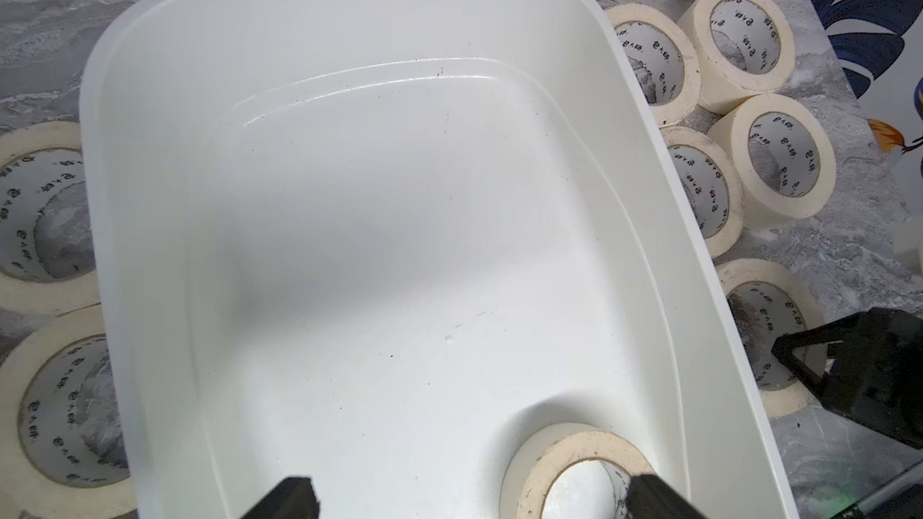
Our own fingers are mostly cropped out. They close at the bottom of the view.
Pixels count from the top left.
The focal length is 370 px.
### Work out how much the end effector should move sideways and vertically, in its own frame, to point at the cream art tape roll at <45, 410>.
left 251 millimetres and down 69 millimetres

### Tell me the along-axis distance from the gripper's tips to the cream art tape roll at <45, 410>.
~102 millimetres

